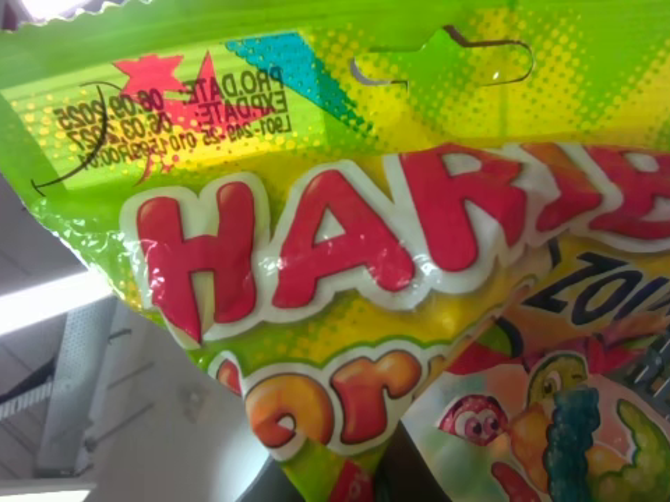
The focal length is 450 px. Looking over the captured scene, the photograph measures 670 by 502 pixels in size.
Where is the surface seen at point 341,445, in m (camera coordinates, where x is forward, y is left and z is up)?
(0.070, -0.001, -0.030)

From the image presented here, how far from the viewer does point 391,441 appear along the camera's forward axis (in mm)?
70

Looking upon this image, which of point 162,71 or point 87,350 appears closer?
point 162,71

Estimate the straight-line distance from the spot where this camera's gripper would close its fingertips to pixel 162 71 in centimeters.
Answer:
7.4

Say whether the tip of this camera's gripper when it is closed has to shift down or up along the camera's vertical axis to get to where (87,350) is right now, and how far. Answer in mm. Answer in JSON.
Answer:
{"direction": "down", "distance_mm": 492}

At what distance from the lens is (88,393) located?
2.527 m

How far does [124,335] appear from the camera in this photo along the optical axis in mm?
2660

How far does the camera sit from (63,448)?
2.480 m

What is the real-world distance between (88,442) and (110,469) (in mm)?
345

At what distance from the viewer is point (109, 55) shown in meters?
0.076

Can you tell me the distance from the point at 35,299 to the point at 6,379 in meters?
0.493

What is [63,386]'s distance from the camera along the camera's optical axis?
234.8 cm

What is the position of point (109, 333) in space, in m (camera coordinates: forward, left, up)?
(2.534, 1.245, -0.459)

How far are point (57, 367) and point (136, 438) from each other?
0.861 m

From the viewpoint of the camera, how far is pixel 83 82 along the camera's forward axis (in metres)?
0.076

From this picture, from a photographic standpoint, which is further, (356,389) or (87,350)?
(87,350)

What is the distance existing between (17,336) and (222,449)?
1.308 m

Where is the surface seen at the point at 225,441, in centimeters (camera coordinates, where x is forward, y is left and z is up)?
(274.7, 65.9, -115.0)

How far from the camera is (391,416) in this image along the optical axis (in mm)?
72

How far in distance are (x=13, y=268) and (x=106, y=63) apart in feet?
7.437

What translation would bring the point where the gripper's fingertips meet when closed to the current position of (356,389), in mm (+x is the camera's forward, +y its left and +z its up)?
(-24, -1, 13)

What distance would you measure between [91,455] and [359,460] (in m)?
3.216

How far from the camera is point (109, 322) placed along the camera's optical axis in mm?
2508
